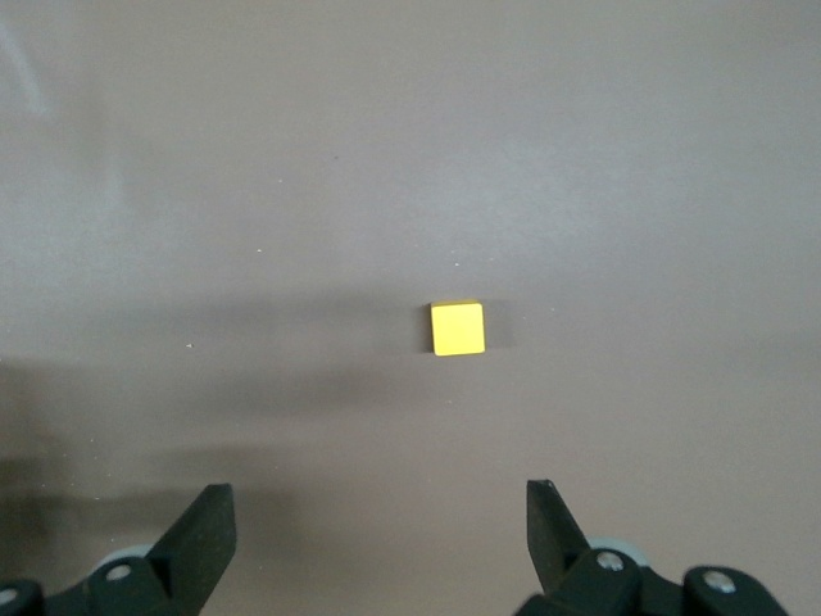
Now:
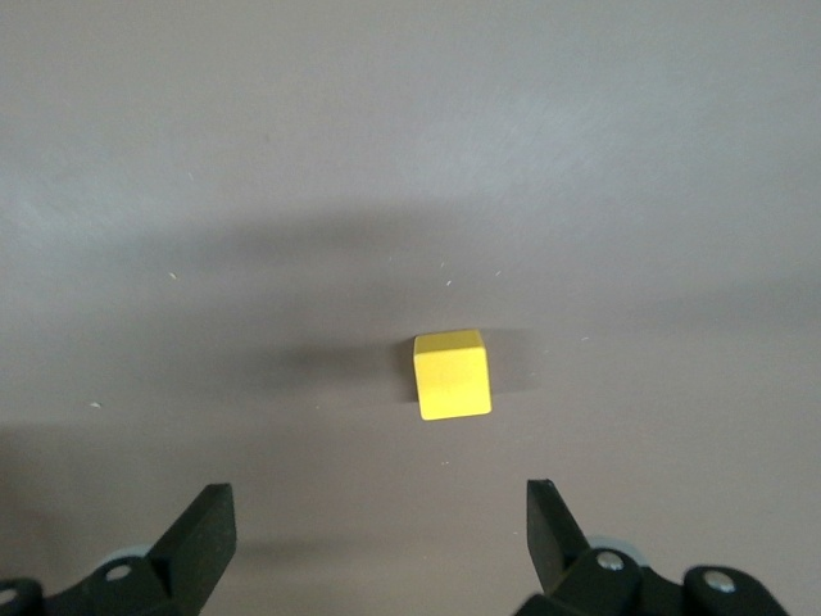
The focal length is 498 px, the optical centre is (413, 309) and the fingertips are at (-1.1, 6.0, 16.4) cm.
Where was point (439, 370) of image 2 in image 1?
[447, 317]
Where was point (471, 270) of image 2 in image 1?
[473, 256]
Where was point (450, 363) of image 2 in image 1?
[456, 313]
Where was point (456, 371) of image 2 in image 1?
[460, 318]
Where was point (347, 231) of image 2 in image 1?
[381, 223]
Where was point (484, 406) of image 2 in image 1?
[479, 346]
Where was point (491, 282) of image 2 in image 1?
[489, 266]
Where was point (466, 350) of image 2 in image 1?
[468, 305]
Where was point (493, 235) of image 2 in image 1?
[489, 232]
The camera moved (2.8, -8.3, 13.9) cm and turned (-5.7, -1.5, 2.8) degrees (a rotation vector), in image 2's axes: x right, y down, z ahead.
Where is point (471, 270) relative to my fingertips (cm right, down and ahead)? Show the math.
In image 1: (473, 256)
Lens distortion: small
Without the rotation = (473, 256) rotated by (5.7, 1.5, -2.8) degrees = (483, 202)
Shift in y = 202 − 270 = -68 px
Pixels from centre = 202 − 309 = -107 px
Depth = (focal length × move down − pixels from centre × move ahead) / shift = (498 × (-8.3) − (-107) × 13.9) / (-68) = (-4133.4 − (-1487.3)) / (-68) = -2646.1 / (-68) = 38.9 cm
Right of the camera = (x − centre x) × depth / focal length = (471 − 413) × 38.9 / 498 = 4.5 cm
Down from the camera = (y − centre y) × depth / focal length = (270 − 309) × 38.9 / 498 = -3.0 cm
Offset = (right, down, depth) − fingertips = (4.5, -3.0, 38.9) − (-1.1, 6.0, 16.4) = (5.6, -9.0, 22.5) cm
If I closed now, would that point be between the fingertips? no
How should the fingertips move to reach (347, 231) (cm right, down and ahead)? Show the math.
In image 1: (381, 223)
Lens distortion: small
Without the rotation = (381, 223) rotated by (5.7, 1.5, -2.8) degrees = (388, 172)
Shift in y = 172 − 231 = -59 px
Pixels from centre = 172 − 309 = -137 px
Depth = (focal length × move down − pixels from centre × move ahead) / shift = (498 × (-8.3) − (-137) × 13.9) / (-59) = (-4133.4 − (-1904.3)) / (-59) = -2229.1 / (-59) = 37.8 cm
Right of the camera = (x − centre x) × depth / focal length = (347 − 413) × 37.8 / 498 = -5.0 cm
Down from the camera = (y − centre y) × depth / focal length = (231 − 309) × 37.8 / 498 = -5.9 cm
Offset = (right, down, depth) − fingertips = (-5.0, -5.9, 37.8) − (-1.1, 6.0, 16.4) = (-3.9, -11.9, 21.4) cm
If I closed now, would that point be between the fingertips? no
